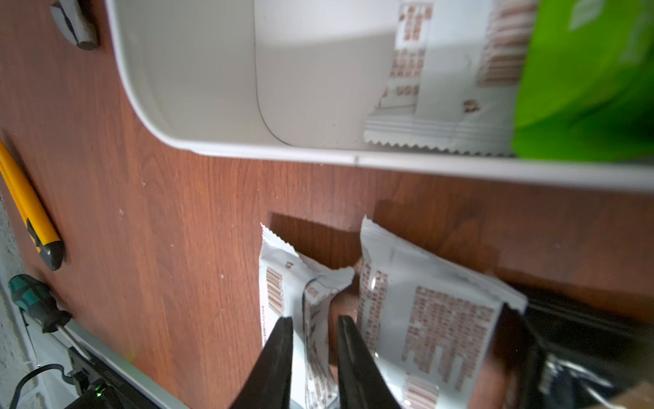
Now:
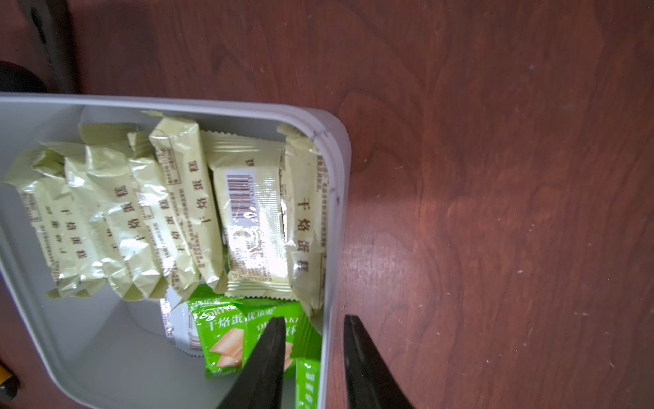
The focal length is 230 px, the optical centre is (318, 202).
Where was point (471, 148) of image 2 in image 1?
out of view
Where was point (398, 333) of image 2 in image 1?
out of view
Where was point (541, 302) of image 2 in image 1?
out of view
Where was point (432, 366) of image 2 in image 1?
out of view
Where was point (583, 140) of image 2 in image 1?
out of view
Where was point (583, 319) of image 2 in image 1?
out of view
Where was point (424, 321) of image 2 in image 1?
out of view
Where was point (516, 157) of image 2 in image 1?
out of view
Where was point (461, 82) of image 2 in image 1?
out of view
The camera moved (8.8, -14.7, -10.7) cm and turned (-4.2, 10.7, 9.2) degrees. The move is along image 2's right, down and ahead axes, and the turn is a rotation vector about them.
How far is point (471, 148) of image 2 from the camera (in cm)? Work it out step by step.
Match in image 1: out of view, so can't triangulate
Depth by eye ≈ 11.4 cm
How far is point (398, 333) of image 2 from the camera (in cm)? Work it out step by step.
Match in image 1: out of view, so can't triangulate
Depth by eye ≈ 15.4 cm
